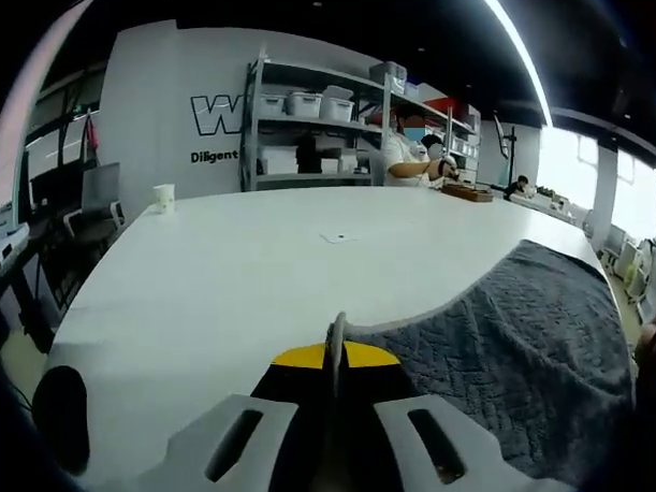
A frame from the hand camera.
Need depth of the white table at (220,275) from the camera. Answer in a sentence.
The depth is 28.0cm.
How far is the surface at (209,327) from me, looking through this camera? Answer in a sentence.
The camera is 18.9cm from the surface at (209,327).
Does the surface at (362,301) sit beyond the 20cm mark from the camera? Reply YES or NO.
YES.
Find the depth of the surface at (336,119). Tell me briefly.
Roughly 209.8cm.
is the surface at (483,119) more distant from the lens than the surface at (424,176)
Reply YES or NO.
YES.
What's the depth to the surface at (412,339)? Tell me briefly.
18.4cm from the camera.
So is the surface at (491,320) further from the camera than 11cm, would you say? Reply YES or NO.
YES.
